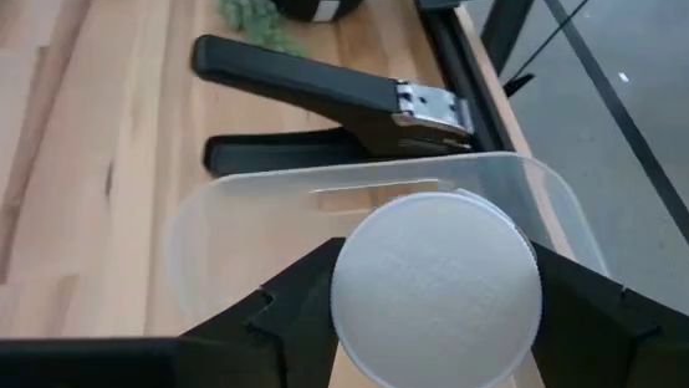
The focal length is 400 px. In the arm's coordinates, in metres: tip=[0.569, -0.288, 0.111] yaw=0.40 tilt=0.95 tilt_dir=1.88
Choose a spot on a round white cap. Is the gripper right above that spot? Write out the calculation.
Round white cap: at (434, 294)
Spot straight below the gripper: (436, 252)
Gap right in the image ≈ -0.005 m
Gap up in the image ≈ -0.017 m
Image right, in the arm's axes = (cos(yaw), sin(yaw)) = (cos(0.40), sin(0.40)) = (0.921, 0.389)
Image up, in the arm's axes = (-sin(yaw), cos(yaw)) = (-0.389, 0.921)
Move = gap right × image right + gap up × image up = -0.005 × (0.921, 0.389) + (-0.017) × (-0.389, 0.921) = (0.002, -0.018) m
New position = tip + move = (0.569, -0.288) + (0.002, -0.018) = (0.571, -0.306) m
Distance to move = √(0.002² + (-0.018)²) = 0.018 m
Lined up (within 0.02 m)? 0.018 < 0.02, so yes
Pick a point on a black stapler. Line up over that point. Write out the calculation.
Black stapler: at (322, 88)
Spot straight below the gripper: (436, 252)
Gap right in the image ≈ -0.040 m
Gap up in the image ≈ 0.084 m
Image right, in the arm's axes = (cos(yaw), sin(yaw)) = (cos(0.40), sin(0.40)) = (0.921, 0.389)
Image up, in the arm's axes = (-sin(yaw), cos(yaw)) = (-0.389, 0.921)
Move = gap right × image right + gap up × image up = -0.040 × (0.921, 0.389) + 0.084 × (-0.389, 0.921) = (-0.070, 0.062) m
New position = tip + move = (0.569, -0.288) + (-0.070, 0.062) = (0.499, -0.226) m
Distance to move = √((-0.070)² + 0.062²) = 0.094 m
Lined up before the move (within 0.02 m)? 0.094 ≥ 0.02, so no
